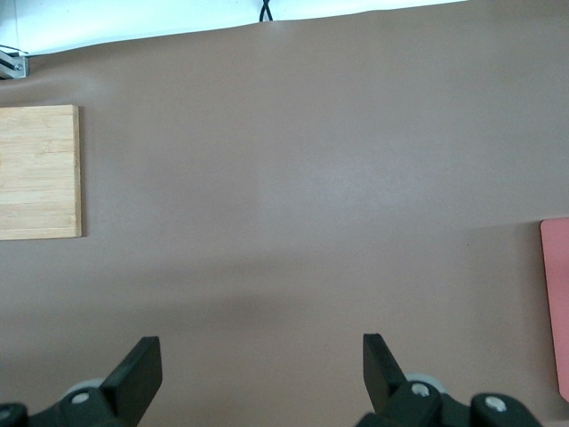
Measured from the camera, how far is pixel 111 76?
0.63m

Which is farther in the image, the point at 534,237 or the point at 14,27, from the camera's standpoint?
the point at 14,27

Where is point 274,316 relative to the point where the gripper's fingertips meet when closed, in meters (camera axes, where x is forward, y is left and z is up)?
(0.438, 0.011, -0.118)

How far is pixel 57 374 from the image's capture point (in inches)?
24.35

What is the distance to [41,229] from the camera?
609 millimetres

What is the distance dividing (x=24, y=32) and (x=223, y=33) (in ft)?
1.24

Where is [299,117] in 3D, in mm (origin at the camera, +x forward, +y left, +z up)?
(607, -22, 171)

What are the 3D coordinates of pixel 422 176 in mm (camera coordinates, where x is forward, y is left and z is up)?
(594, -235, 66)

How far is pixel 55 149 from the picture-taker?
613mm

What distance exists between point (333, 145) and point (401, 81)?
0.534ft

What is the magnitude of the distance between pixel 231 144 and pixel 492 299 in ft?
1.72

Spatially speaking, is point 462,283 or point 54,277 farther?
point 54,277

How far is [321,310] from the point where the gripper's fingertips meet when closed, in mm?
452

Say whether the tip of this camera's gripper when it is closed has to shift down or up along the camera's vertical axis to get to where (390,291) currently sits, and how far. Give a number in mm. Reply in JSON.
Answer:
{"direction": "down", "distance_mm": 72}

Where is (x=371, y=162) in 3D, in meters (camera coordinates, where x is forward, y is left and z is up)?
(0.599, -0.147, 0.092)

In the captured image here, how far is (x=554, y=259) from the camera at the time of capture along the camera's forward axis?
55.7cm

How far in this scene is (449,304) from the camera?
1.923 ft

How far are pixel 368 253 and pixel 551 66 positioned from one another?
448mm

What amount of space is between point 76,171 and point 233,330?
40.1cm

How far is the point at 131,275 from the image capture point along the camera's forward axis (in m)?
0.62

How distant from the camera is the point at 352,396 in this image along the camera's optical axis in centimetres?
59.2

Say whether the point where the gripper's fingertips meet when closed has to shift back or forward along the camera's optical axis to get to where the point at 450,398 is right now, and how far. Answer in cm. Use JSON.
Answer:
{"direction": "back", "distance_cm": 5.8}

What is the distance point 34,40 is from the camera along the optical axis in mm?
637

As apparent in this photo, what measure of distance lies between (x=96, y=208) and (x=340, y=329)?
48.9 centimetres
